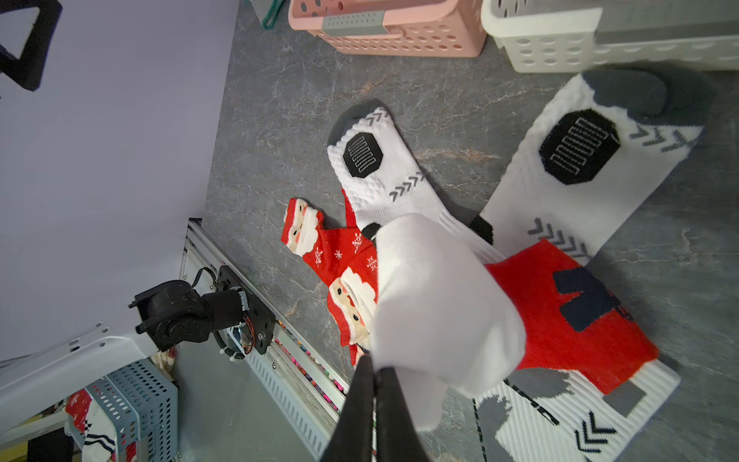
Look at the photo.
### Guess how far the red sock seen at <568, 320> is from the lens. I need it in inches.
The camera is separated from the red sock seen at <568, 320> by 6.9in.

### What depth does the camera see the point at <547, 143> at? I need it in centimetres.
The estimated depth of the point at <547, 143> from the camera is 20.6cm.

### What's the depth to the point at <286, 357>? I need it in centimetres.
The point at <286, 357> lies at roughly 41.6cm from the camera.

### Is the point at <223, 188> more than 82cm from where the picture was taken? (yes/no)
No.

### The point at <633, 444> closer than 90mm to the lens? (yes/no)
No.

